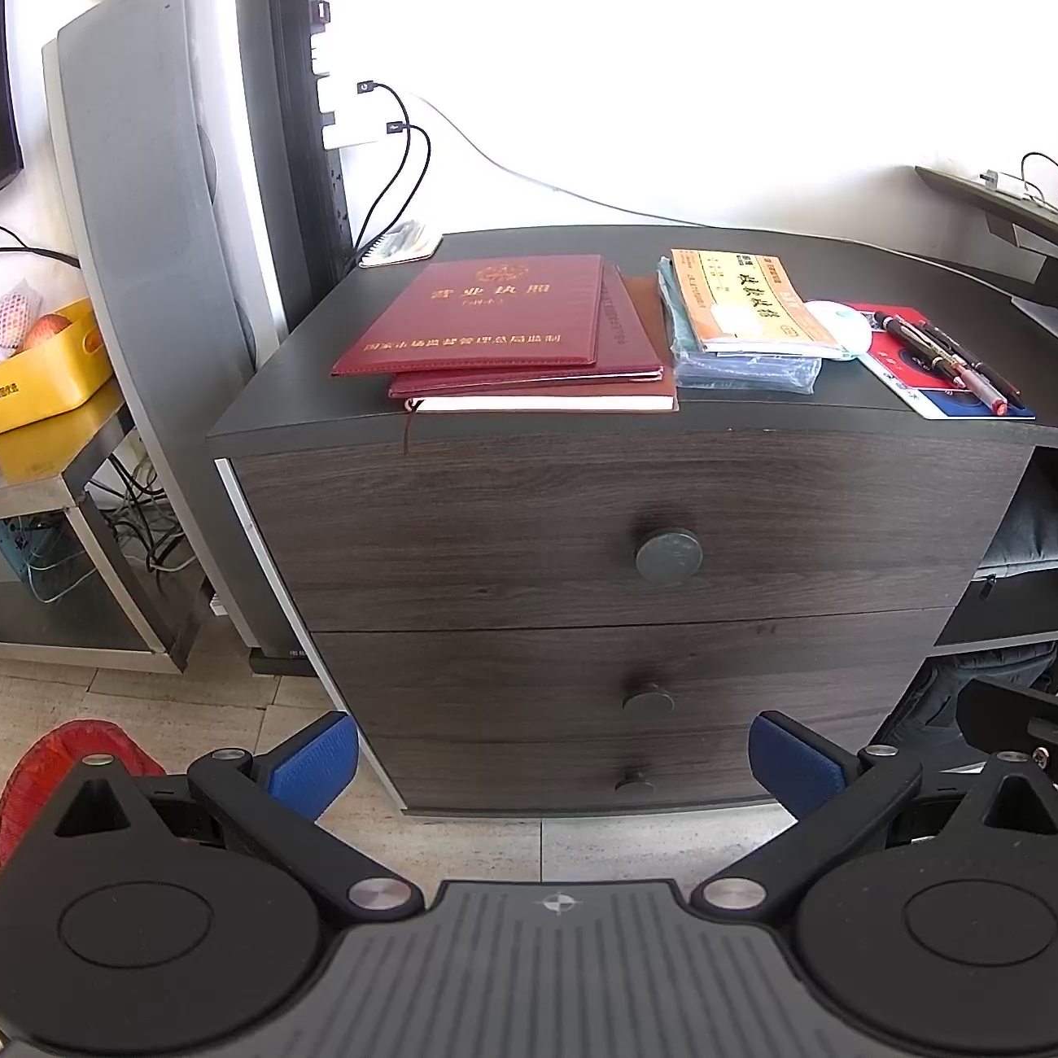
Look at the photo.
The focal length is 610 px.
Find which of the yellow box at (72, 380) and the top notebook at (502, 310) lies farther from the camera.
the yellow box
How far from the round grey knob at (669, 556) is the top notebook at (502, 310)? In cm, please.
around 18.7 cm
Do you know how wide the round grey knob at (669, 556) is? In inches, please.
around 1.7 in
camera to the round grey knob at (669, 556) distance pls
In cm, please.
around 37.8 cm
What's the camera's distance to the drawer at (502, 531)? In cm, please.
around 38.6 cm
